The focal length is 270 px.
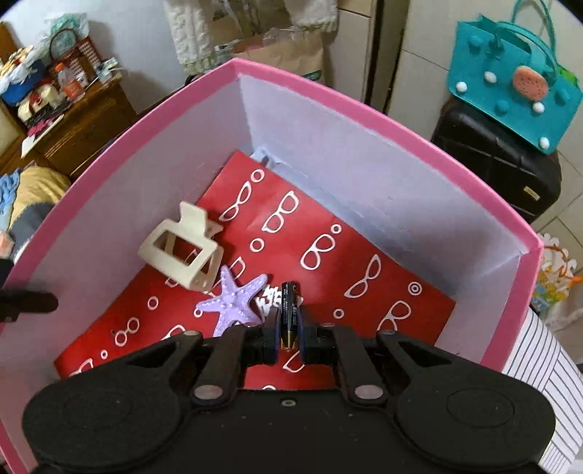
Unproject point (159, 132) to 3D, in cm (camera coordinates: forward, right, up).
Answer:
(14.1, -7.8, 7.4)

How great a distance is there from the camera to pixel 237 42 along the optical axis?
31.46 inches

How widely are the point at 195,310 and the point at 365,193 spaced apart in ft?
0.46

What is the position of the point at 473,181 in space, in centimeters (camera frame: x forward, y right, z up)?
(10.0, 8.5, 3.3)

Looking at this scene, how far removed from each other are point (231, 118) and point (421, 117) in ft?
2.75

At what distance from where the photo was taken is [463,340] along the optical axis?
0.372ft

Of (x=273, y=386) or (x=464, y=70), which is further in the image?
(x=464, y=70)

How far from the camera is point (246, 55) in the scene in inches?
28.21

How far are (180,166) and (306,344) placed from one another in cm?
14.8

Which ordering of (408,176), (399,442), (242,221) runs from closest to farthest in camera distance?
(399,442), (408,176), (242,221)

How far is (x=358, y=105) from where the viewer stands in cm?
11.9

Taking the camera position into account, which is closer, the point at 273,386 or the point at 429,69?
the point at 273,386

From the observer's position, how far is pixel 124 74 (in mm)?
920

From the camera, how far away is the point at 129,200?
0.504 ft

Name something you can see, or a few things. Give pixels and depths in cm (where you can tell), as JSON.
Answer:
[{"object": "teal felt bag", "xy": [510, 88]}, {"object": "starfish", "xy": [233, 303], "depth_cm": 17.4}, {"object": "black suitcase", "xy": [499, 164], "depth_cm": 46.1}, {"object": "black battery", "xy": [290, 310], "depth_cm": 13.1}, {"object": "clip", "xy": [182, 248], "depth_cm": 18.9}]

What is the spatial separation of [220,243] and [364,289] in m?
0.11

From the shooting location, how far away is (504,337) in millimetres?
81

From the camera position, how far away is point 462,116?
46.2cm
